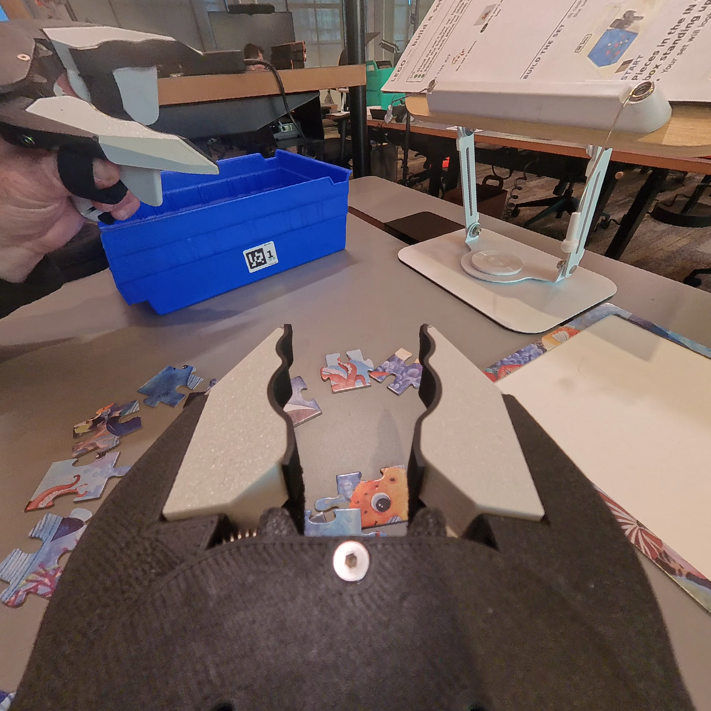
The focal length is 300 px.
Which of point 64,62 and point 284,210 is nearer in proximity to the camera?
point 64,62

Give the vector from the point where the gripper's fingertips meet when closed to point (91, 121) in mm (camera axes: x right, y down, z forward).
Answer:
(-162, -128, 30)

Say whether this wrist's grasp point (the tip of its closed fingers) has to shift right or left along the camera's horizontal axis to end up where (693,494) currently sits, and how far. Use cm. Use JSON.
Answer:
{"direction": "right", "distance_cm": 20.4}

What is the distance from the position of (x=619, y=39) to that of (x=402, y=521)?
36.1 cm

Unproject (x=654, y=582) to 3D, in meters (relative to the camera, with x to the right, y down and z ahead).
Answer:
(0.153, 0.116, 0.153)

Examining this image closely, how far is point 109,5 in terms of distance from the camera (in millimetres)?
4484

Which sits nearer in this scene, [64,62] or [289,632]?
[289,632]

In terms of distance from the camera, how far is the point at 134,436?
233mm

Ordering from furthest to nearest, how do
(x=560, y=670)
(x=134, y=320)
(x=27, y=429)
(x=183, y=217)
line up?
(x=134, y=320) → (x=183, y=217) → (x=27, y=429) → (x=560, y=670)

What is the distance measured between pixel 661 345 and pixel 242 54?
0.71 m

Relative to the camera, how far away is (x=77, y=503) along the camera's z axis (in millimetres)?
197

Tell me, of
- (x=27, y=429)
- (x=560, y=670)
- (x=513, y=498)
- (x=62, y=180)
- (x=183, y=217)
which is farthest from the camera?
(x=183, y=217)

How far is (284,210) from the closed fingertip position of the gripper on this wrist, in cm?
27.0

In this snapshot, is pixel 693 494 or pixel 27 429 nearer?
pixel 693 494

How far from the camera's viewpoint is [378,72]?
96.35 inches

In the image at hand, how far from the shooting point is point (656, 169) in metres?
1.30

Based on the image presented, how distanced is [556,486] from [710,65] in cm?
28.0

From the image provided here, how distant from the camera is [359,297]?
1.166ft

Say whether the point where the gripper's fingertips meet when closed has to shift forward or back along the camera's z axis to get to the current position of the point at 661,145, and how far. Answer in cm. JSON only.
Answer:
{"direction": "forward", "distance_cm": 3.5}

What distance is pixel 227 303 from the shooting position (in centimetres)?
36.0

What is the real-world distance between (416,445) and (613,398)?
0.802 feet

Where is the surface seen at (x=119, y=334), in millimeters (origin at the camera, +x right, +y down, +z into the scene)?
(-259, -23, 327)

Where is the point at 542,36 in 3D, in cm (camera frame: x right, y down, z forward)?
(15.7, -26.7, 25.0)

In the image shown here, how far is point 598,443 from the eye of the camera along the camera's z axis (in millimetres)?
207

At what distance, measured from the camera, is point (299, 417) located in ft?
0.78

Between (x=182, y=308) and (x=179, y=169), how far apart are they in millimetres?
193

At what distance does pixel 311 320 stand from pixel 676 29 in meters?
0.33
